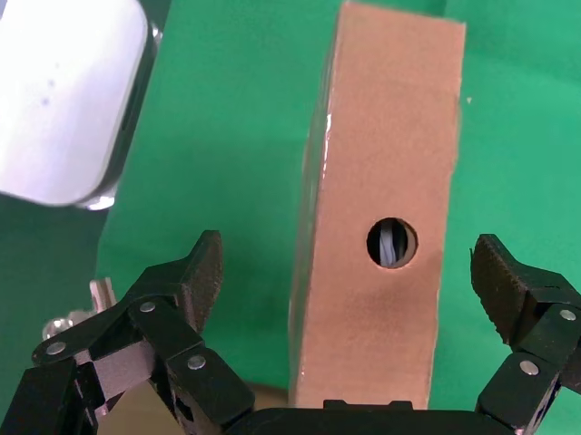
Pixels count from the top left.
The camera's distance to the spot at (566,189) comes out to 36.3 cm.
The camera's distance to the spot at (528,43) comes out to 37.7 cm.
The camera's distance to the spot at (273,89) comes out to 37.1 cm.
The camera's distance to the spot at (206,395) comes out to 7.6 cm.
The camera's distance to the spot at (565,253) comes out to 35.7 cm.
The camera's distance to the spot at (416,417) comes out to 6.7 cm.
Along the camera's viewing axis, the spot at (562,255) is 35.7 cm out.
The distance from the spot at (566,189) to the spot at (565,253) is 6.2 cm.
